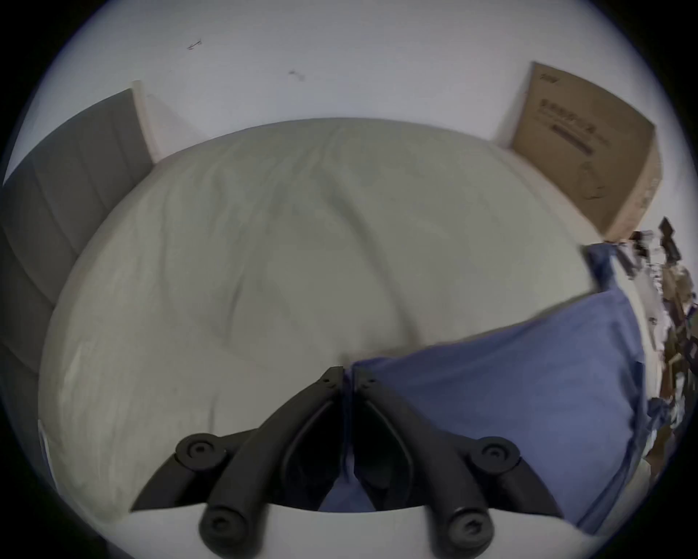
Q1. I'm trying to tell which is farther from the camera, the spot at <211, 361> or the spot at <340, 214>.
A1. the spot at <340, 214>

Q2. Where along the depth axis is the spot at <323, 350>, counting from the camera?
A2. 125 millimeters

Q3. Camera-to-spot at <345, 432> range?
A3. 86 millimeters

Q4. Quick one: the spot at <371, 116> nearer the lens than the spot at <364, 178>? (Y/N)
A4. N

Q5. Work out how far the spot at <305, 330> is from the camera's viewpoint.
A5. 132 millimeters

